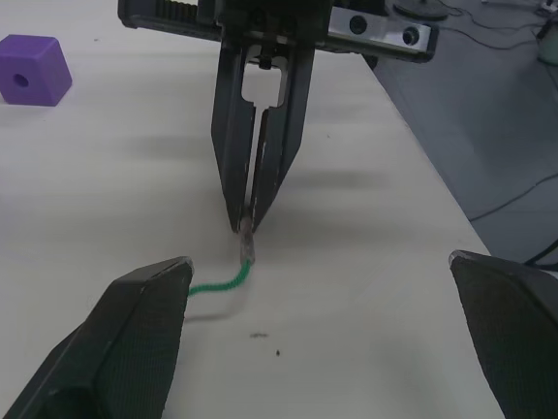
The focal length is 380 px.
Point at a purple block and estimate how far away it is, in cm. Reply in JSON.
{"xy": [28, 67], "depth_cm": 20.9}
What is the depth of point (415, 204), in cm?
18.7
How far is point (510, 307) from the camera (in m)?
0.075
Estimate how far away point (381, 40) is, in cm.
13.3
